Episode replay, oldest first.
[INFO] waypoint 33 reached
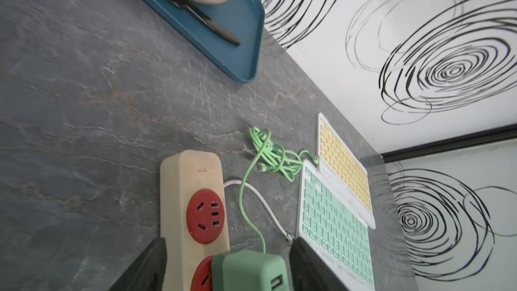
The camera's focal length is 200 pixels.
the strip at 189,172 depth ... 6.1 in
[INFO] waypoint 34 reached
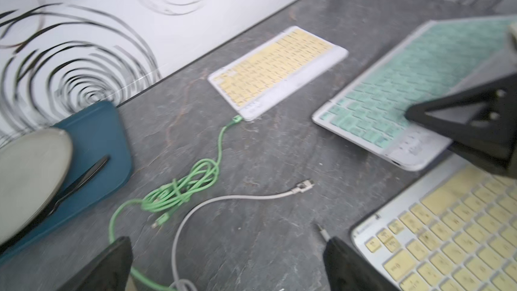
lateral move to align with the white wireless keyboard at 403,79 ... right: 9.3 in
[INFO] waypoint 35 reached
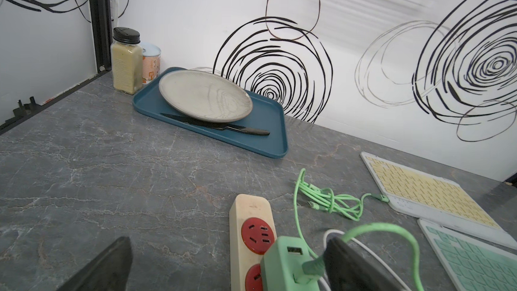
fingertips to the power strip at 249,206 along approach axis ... 4.4 in
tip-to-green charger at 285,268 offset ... right: 1.6 in; down: 2.4 in; forward: 1.0 in
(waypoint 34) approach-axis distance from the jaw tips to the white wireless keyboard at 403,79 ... 8.2 in
